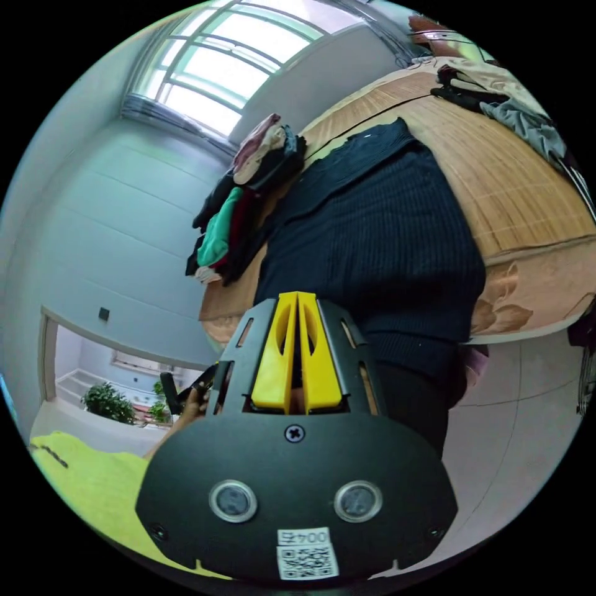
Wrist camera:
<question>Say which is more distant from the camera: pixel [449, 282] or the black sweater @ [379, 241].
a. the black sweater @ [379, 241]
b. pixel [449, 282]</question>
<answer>a.</answer>
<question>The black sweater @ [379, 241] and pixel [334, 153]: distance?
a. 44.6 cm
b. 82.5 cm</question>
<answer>a.</answer>
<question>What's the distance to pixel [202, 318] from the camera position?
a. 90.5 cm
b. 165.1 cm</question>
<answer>a.</answer>
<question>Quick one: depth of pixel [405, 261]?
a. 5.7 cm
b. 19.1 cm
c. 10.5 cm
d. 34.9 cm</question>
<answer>b.</answer>
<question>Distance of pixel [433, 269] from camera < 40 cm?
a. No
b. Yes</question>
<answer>b.</answer>
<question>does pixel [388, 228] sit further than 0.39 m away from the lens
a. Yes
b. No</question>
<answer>b.</answer>
